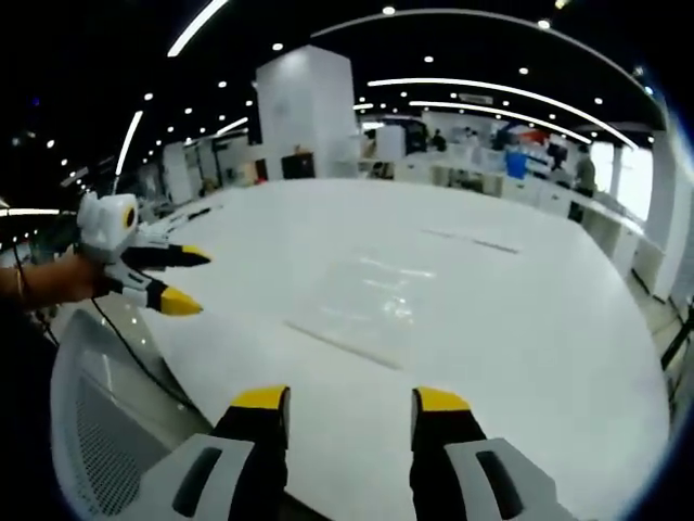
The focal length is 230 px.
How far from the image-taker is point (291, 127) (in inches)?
90.86

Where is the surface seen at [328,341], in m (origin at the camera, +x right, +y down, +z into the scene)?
(-0.026, 0.082, 0.282)

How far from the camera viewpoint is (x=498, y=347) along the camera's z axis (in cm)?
24.0

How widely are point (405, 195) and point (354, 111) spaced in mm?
2597

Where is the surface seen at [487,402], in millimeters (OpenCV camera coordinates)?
(148, 133, 185)

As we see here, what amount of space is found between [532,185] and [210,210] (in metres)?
2.637

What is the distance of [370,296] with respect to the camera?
1.146 ft

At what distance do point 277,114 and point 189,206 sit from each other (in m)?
1.955

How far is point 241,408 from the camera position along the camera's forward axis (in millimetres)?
75

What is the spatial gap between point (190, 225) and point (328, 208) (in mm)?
624

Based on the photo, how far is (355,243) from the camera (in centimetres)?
50.5

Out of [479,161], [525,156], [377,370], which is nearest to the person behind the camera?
[377,370]

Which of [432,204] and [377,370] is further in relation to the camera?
[432,204]

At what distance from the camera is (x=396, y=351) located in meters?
0.260

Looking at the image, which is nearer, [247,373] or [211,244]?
[247,373]

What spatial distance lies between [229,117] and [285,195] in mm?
5138

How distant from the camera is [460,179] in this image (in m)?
3.661

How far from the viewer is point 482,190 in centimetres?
357.0

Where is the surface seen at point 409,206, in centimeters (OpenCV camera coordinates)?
(19.9, -22.9, 70.8)

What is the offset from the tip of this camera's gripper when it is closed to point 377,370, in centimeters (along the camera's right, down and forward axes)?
(2.2, 4.9, 11.2)

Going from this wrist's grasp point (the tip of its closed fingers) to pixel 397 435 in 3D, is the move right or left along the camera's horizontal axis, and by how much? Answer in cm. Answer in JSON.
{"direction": "right", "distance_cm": 3.5}

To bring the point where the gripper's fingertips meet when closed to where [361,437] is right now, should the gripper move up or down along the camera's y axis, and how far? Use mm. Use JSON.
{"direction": "down", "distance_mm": 95}

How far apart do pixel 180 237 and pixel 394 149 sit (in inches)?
87.91

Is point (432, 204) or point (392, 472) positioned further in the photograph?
point (432, 204)

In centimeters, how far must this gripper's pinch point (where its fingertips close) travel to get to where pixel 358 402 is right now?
10.9

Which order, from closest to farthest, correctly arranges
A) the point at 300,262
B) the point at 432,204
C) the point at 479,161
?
the point at 300,262, the point at 432,204, the point at 479,161

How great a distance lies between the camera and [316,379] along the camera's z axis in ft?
0.772
